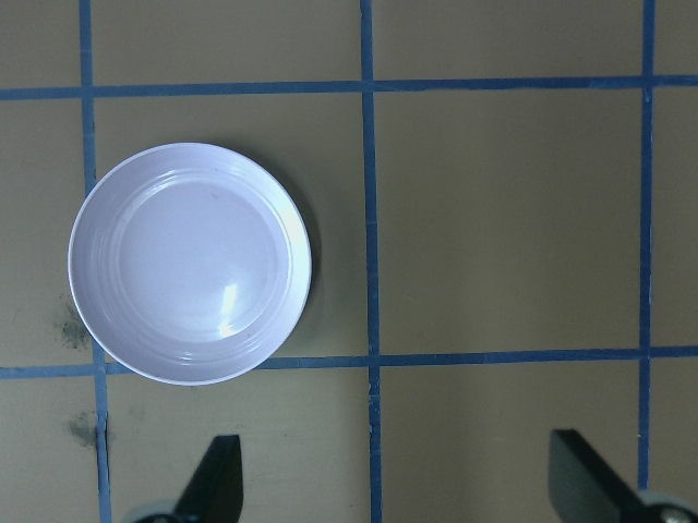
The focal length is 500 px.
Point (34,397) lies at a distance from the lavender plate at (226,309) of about 187 millimetres.
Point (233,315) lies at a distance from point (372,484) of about 194 millimetres.
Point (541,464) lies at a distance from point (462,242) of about 212 millimetres.
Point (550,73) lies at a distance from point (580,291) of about 192 millimetres.
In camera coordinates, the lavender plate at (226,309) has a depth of 440 millimetres.
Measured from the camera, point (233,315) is 440 millimetres away.
